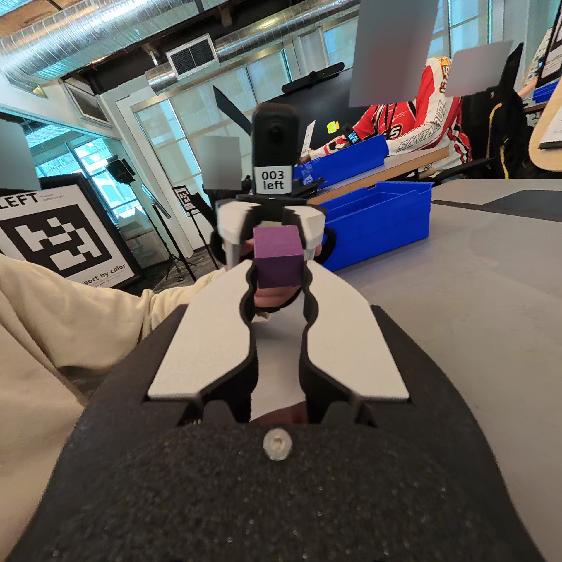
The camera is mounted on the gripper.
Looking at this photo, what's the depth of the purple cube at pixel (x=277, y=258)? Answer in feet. 0.4 feet
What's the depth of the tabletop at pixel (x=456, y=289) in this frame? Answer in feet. 1.0 feet
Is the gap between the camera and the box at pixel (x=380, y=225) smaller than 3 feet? yes
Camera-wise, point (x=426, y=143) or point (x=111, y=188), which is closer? point (x=426, y=143)
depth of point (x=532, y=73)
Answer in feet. 6.6 feet
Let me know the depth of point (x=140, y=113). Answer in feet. 14.1 feet
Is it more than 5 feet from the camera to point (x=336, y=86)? yes
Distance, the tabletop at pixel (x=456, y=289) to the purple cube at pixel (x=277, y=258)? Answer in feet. 1.0 feet
